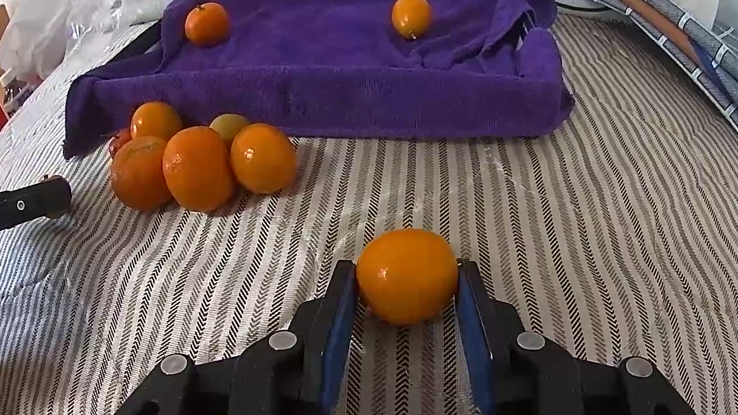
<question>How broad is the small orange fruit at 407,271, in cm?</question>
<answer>3.1 centimeters.</answer>
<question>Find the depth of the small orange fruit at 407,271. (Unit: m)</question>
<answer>0.104 meters.</answer>
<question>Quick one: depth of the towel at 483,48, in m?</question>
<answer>0.244 meters.</answer>
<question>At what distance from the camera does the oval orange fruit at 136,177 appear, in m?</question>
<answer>0.143 meters.</answer>
